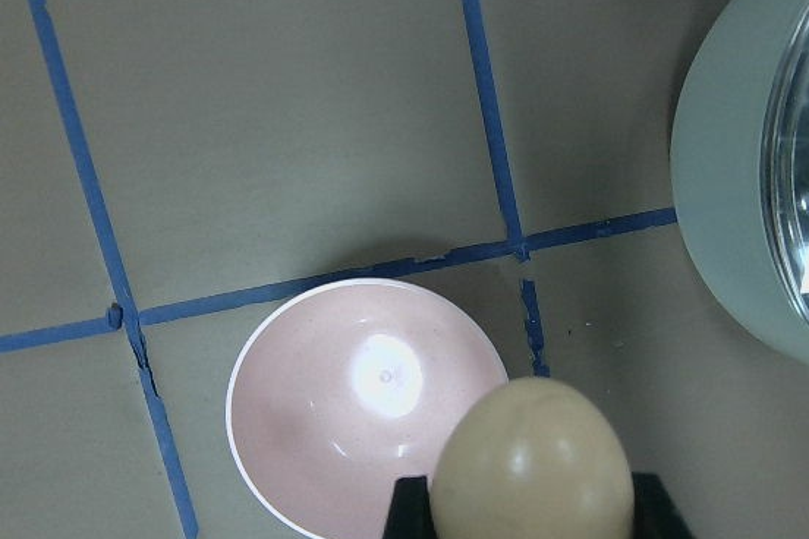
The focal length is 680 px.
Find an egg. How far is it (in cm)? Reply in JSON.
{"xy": [532, 498], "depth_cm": 13.7}
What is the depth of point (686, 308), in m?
0.41
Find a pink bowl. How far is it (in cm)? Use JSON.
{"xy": [353, 383], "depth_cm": 40.8}
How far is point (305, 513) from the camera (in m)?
0.37
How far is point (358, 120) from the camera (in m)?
0.39
